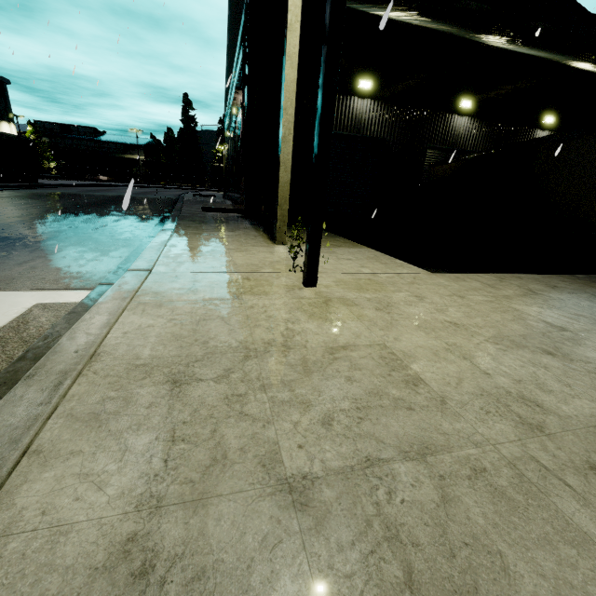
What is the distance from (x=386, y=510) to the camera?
1358mm

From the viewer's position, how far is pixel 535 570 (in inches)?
46.5

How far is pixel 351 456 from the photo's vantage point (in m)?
1.62

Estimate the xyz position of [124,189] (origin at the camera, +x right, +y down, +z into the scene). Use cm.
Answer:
(-2000, -1249, 3431)

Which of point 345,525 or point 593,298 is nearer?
point 345,525

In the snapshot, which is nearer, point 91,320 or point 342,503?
point 342,503

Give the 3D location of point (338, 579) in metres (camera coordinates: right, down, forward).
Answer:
(0.15, 1.04, 1.10)

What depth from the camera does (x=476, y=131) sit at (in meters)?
14.1

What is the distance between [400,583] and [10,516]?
1.57m

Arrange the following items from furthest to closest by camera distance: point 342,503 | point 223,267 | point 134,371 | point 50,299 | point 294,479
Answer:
1. point 223,267
2. point 50,299
3. point 134,371
4. point 294,479
5. point 342,503

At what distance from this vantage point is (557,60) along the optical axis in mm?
12180

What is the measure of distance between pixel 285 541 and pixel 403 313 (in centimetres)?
295

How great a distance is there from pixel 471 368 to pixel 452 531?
1.60m

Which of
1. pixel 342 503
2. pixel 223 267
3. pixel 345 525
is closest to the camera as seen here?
pixel 345 525

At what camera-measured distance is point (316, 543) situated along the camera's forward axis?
1.21m

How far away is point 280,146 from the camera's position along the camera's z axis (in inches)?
264

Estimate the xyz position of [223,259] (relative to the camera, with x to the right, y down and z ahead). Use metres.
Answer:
(-1.40, -0.72, 5.55)

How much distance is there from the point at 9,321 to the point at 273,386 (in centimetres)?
321

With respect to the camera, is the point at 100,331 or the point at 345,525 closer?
the point at 345,525

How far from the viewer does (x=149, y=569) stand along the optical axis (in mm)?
1087

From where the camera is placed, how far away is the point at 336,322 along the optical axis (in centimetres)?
328

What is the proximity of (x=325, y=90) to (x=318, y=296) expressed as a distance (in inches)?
97.9

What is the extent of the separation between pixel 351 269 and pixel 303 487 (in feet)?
14.8
